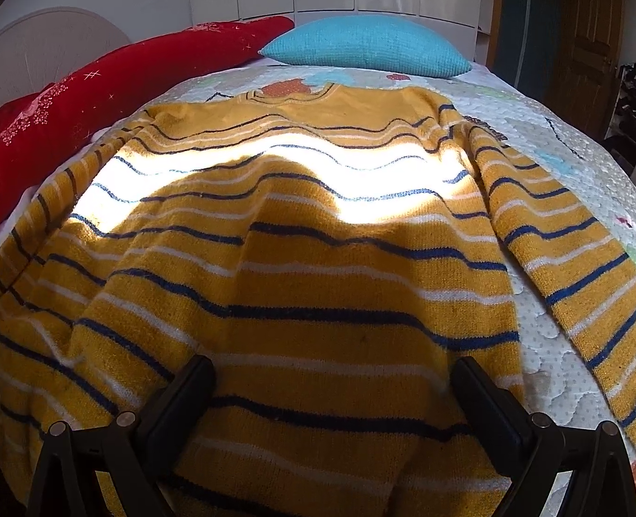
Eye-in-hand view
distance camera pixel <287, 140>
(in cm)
20.3cm

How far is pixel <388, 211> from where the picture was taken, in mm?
149mm

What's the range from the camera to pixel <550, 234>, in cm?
14.6cm

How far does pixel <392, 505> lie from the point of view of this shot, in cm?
6.1cm

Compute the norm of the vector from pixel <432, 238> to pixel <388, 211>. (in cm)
2.9cm

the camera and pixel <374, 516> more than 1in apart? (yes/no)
yes

